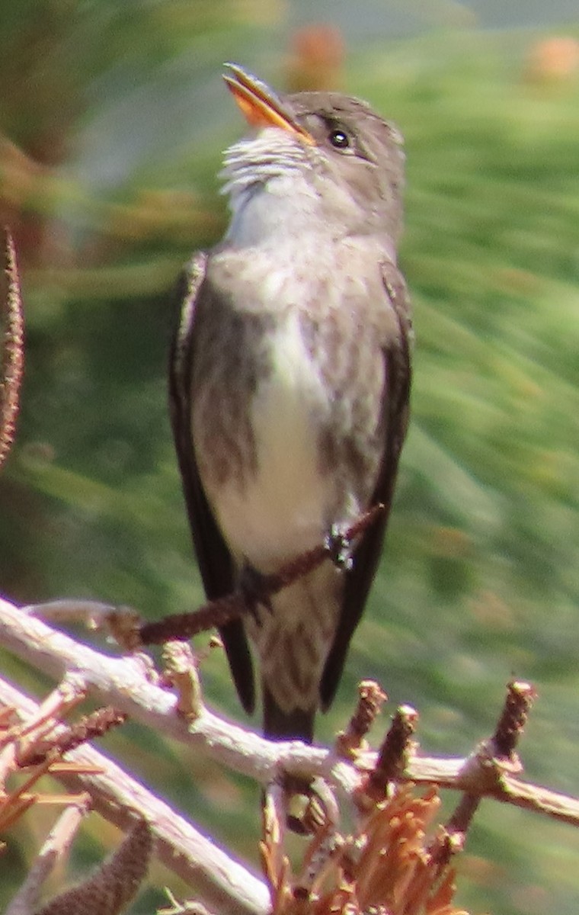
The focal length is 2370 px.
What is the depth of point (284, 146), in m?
0.61
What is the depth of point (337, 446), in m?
0.59
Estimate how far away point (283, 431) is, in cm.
57.6
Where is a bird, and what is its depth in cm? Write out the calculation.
Location: (292, 384)
Edges: (279, 736), (311, 91)
Span in the image = sqrt((311 - 279)**2 + (736 - 91)**2) = 646 px
Real span ~ 16.0 cm
Distance = focal length * real span / span in the image = 2370 * 16.0 / 646 = 58.7 cm
